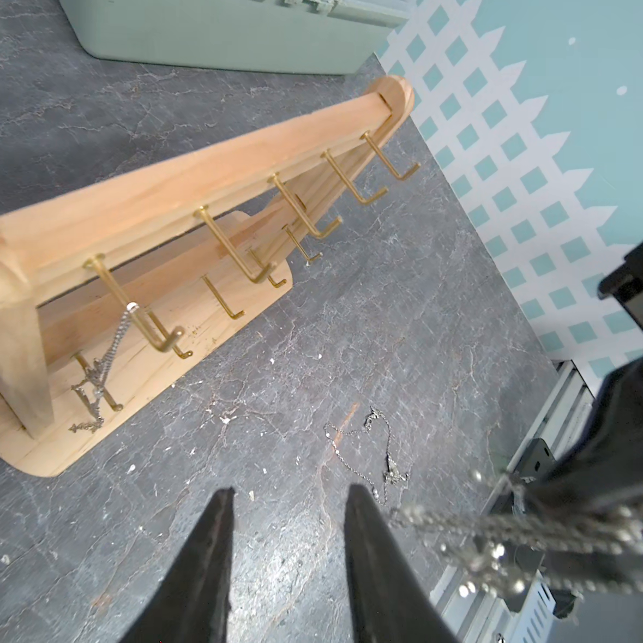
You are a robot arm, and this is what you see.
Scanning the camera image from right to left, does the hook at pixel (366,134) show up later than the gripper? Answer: No.
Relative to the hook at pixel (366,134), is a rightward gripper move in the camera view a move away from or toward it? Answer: Toward.
